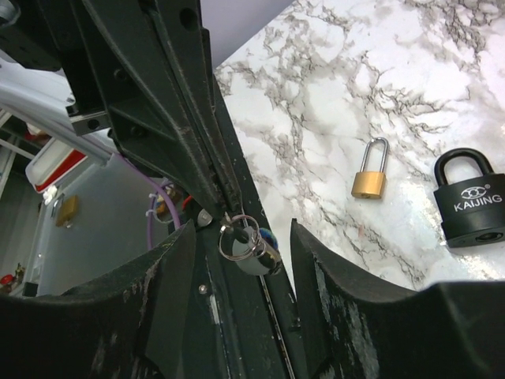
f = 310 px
Measuring sideways from the black padlock @ (470, 204), which edge of the frame, right or left, could a ruler reach in the shortest distance?
right
If columns are counted from the image's left edge, is the black padlock @ (470, 204)'s column number minus the small brass padlock @ (368, 181)'s negative or positive?
positive
Which side of the small brass padlock @ (368, 181) is its far side from the gripper, right or left, as the camera sees it?
right
